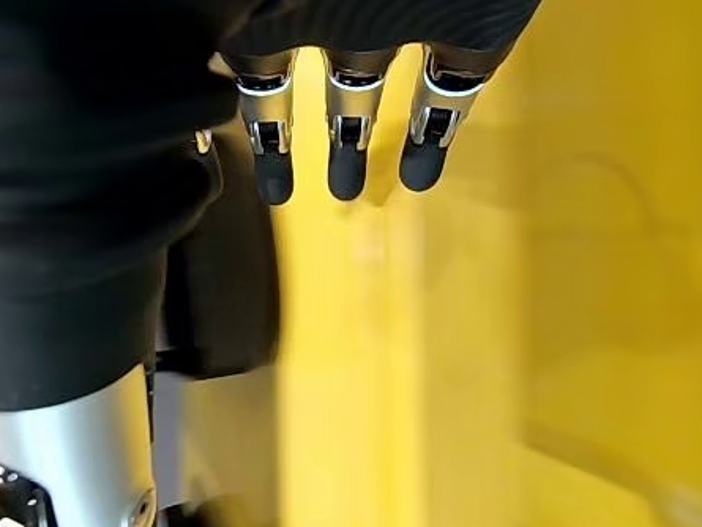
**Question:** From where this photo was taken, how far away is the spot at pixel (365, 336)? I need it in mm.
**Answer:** 180 mm

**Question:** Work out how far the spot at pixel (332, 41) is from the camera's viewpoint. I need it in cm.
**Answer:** 8.2 cm

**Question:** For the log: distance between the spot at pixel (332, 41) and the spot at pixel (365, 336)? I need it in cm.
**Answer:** 11.7 cm

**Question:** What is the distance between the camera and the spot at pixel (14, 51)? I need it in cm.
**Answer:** 4.2 cm

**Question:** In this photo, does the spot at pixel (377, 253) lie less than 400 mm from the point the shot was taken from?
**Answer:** yes

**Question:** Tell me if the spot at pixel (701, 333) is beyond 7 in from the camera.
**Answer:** yes

